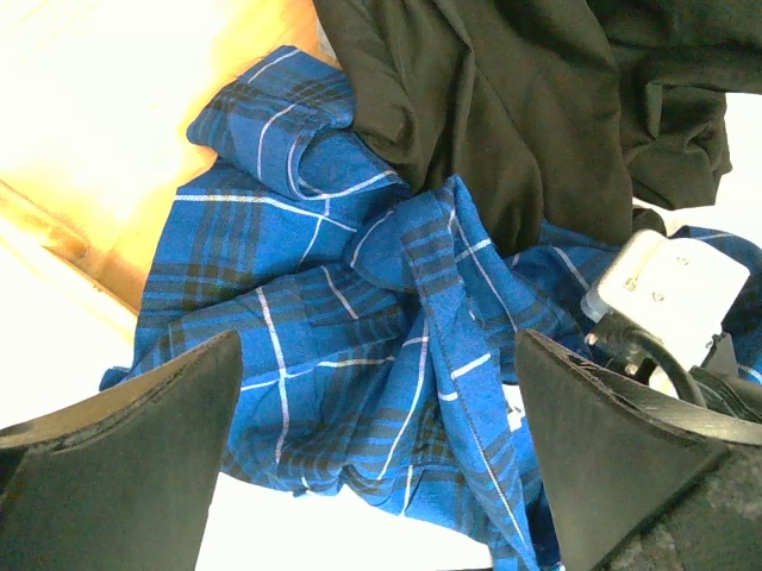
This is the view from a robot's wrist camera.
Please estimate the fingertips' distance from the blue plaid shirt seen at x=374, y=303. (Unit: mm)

133

